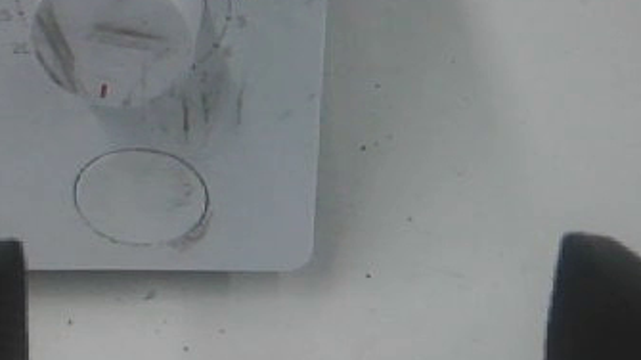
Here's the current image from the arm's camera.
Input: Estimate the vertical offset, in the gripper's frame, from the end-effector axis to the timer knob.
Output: 0.3 inches up.
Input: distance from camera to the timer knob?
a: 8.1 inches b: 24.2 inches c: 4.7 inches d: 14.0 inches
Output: a: 8.1 inches
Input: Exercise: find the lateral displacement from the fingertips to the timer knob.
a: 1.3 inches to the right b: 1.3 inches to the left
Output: b: 1.3 inches to the left
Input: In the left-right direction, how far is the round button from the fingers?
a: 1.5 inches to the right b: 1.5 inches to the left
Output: b: 1.5 inches to the left
